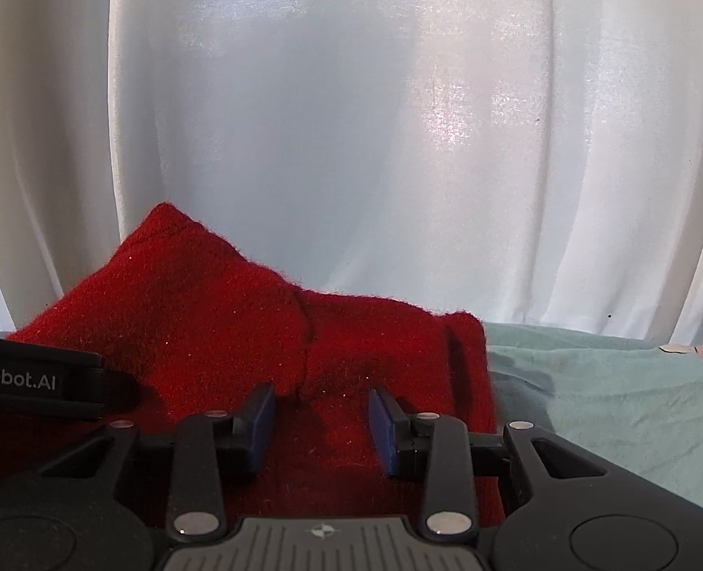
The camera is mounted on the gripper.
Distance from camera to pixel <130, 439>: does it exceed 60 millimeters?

Yes

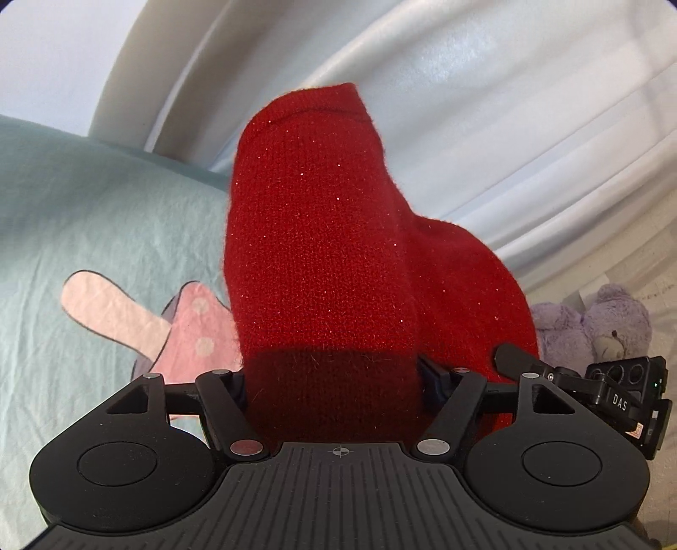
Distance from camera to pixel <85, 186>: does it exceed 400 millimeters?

No

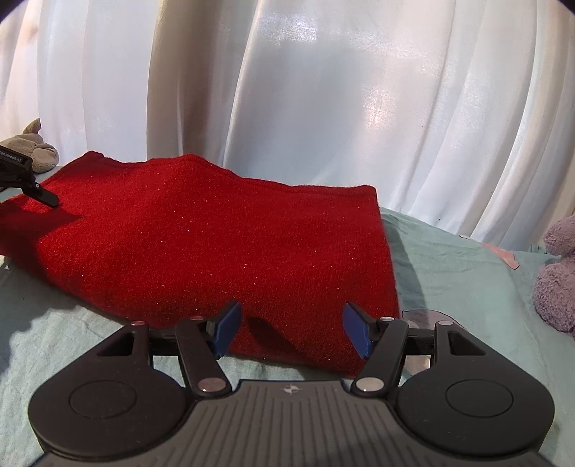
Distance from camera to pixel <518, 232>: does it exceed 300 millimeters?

Yes

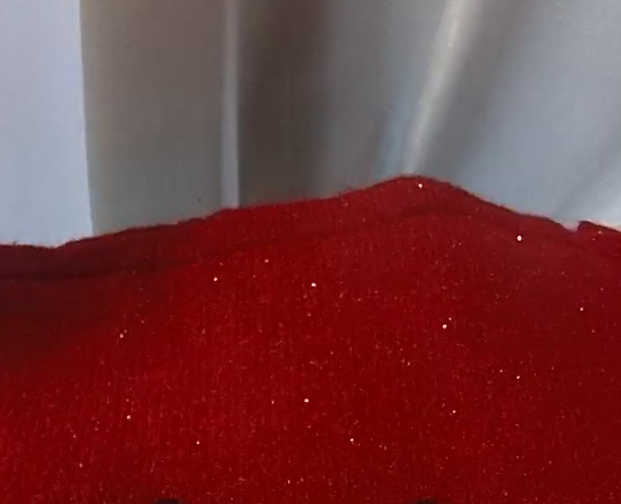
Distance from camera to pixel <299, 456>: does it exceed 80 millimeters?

Yes

